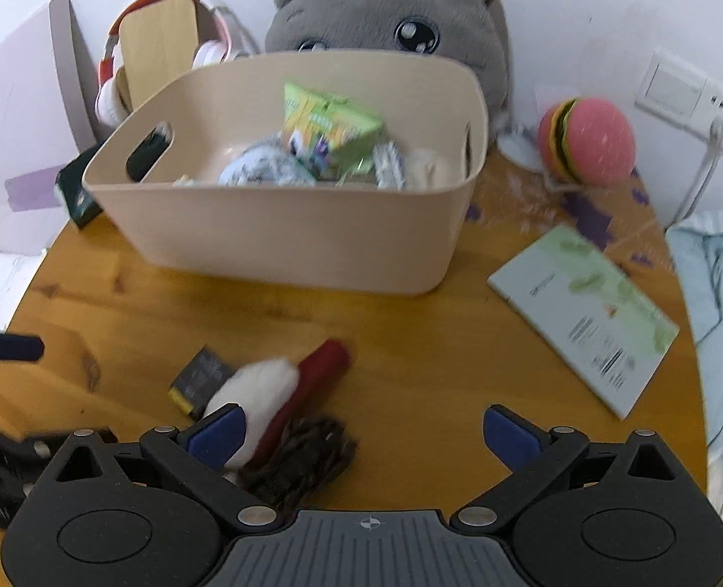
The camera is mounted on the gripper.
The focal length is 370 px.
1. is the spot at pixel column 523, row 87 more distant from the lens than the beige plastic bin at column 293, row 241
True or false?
True
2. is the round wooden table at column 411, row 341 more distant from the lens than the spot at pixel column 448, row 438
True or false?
True
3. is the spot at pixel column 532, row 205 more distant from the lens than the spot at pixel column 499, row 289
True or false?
True
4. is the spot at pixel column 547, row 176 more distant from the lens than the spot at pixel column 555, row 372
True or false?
True
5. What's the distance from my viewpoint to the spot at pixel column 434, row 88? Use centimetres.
Its depth is about 32.4 cm.
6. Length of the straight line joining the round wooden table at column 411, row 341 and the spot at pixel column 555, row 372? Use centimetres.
approx 11.7 cm
